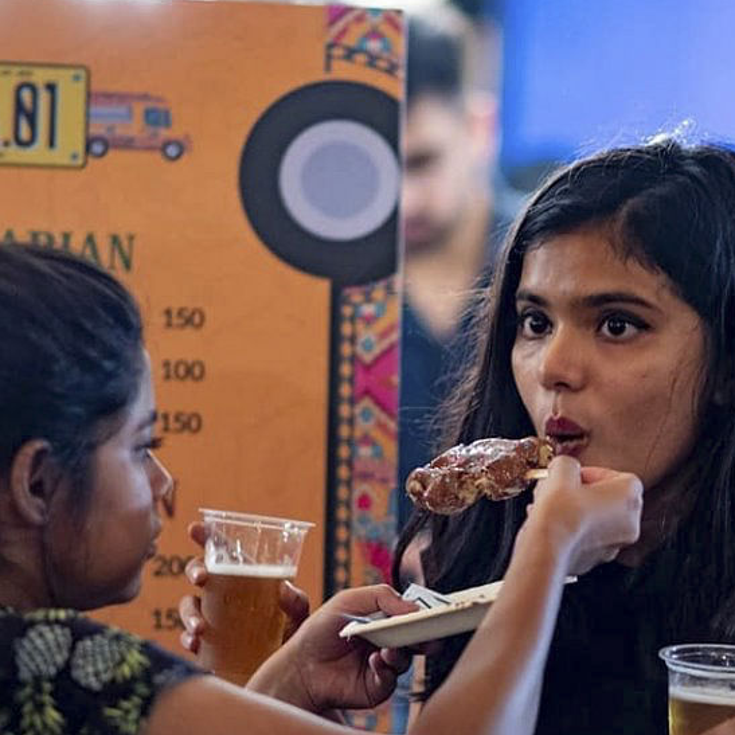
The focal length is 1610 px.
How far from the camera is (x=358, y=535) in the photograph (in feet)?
8.71

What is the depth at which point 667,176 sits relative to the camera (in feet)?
6.96

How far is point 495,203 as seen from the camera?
5.81 metres

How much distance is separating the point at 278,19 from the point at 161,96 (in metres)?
0.23

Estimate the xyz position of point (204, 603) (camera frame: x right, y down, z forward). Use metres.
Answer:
(-0.22, 0.32, 2.18)

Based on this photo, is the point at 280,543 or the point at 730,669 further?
the point at 280,543

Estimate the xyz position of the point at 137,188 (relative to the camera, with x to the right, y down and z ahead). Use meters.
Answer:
(-0.38, -0.29, 2.66)

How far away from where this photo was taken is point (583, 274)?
205cm

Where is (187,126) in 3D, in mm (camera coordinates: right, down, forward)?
(-297, -396, 2674)

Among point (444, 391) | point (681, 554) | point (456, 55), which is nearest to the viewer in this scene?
point (681, 554)

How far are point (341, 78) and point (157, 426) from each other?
655 mm

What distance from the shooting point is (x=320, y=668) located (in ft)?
6.67

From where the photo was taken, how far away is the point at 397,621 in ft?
5.78

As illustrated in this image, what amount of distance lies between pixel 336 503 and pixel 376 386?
205mm

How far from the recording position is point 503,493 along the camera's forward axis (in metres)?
1.99

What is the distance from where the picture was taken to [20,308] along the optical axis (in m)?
1.70

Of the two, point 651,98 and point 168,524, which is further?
point 651,98

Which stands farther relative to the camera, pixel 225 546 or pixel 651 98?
pixel 651 98

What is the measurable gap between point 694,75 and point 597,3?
1.38 ft

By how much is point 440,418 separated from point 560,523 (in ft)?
2.88

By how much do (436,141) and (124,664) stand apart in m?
3.67

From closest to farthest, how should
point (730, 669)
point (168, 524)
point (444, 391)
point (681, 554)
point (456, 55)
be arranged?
point (730, 669) < point (681, 554) < point (168, 524) < point (444, 391) < point (456, 55)

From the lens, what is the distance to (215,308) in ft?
8.75
